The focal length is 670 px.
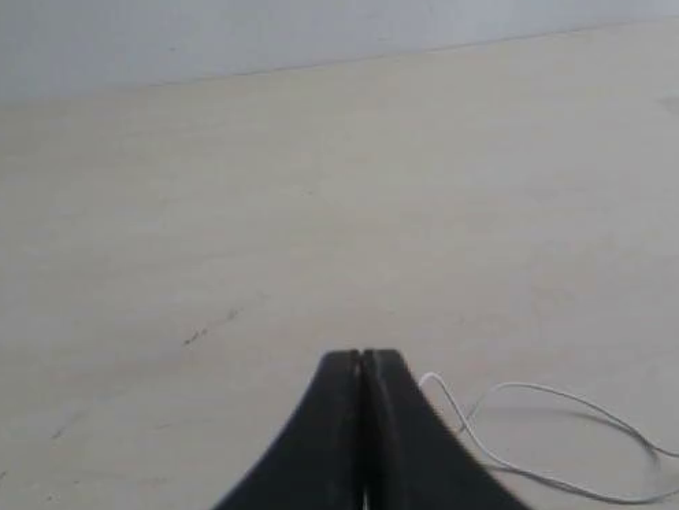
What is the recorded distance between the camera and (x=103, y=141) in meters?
0.56

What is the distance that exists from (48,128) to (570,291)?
17.75 inches

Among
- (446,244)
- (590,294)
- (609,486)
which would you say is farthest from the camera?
(446,244)

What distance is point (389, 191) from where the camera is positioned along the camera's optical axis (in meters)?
0.48

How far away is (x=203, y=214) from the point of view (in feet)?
1.53

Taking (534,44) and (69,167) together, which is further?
(534,44)

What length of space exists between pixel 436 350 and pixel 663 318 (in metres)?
0.12

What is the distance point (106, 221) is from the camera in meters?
0.47

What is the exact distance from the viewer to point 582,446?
306 mm

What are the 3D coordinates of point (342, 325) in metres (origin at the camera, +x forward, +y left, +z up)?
(0.375, -0.002, -0.039)

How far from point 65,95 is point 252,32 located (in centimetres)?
18.5

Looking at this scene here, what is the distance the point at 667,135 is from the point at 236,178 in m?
0.33

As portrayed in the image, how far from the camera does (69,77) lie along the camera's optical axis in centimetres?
62.4

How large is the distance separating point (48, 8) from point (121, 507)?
45.5 cm

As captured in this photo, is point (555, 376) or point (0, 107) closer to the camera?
point (555, 376)

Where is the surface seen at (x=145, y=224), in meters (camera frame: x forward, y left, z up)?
(0.463, 0.132, 0.021)

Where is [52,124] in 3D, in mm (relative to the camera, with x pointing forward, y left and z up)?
(592, 250, 114)

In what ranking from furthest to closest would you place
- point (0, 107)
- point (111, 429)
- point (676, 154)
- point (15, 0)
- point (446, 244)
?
point (0, 107)
point (15, 0)
point (676, 154)
point (446, 244)
point (111, 429)

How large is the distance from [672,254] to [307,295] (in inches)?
8.67

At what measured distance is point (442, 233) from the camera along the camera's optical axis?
0.43 meters

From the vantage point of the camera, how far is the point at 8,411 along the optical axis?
344 mm

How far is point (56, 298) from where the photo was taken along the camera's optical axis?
409mm

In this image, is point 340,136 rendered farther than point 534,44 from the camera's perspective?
No
